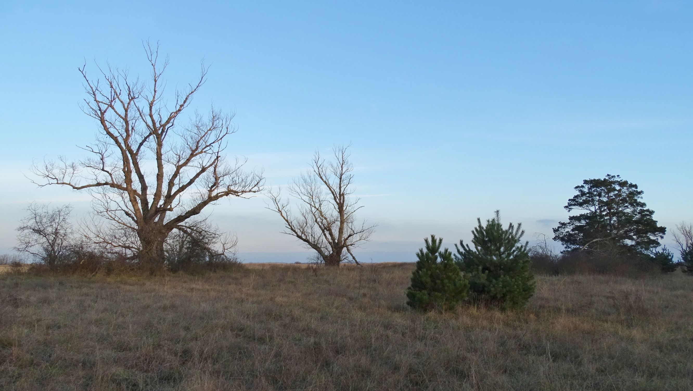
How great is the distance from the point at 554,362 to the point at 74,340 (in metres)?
7.09

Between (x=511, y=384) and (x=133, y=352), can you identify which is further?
(x=133, y=352)

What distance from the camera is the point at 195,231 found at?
901 inches

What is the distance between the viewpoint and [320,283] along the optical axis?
18.0 metres

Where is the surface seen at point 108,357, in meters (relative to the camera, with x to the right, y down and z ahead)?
(-3.22, 2.19, 6.08)

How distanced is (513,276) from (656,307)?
3957mm

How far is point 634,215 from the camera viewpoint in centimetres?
3491

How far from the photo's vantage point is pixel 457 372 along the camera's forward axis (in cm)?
599

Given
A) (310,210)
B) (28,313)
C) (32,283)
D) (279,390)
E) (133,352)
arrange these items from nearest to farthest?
(279,390) < (133,352) < (28,313) < (32,283) < (310,210)

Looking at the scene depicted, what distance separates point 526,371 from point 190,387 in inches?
166

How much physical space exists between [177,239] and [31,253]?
6.01m

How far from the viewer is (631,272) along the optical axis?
2248 cm

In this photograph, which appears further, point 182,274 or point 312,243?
point 312,243

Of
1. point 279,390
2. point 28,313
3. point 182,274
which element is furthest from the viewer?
point 182,274

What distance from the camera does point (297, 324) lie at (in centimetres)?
856

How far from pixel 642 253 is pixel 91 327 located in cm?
3105

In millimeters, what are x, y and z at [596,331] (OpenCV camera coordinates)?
(4659, 2532, 8352)

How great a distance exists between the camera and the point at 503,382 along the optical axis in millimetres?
5344

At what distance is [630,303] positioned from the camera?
10.7 m

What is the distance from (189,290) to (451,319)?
897cm

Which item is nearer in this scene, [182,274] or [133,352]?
[133,352]

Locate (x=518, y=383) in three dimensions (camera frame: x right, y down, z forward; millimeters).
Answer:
(2055, 2249, 5375)

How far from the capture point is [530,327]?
8562 millimetres
